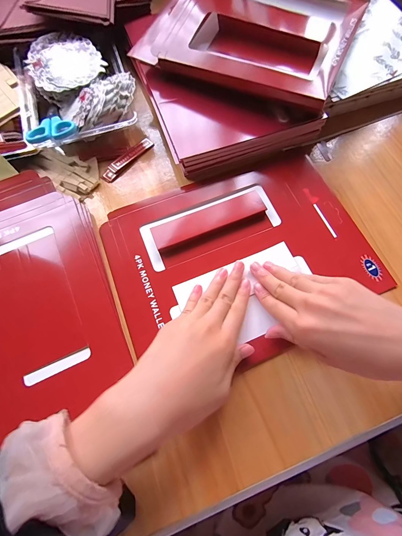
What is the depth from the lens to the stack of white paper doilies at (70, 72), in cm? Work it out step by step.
Edge pixels: (34, 84), (92, 42)
Actual size across the line of sight ~ 9.0 cm
Apparent size = sqrt((92 - 34)**2 + (84 - 42)**2) = 72 px
Focal length ~ 260 px
Depth = focal length * actual size / apparent size = 260 * 9.0 / 72 = 32.5 cm
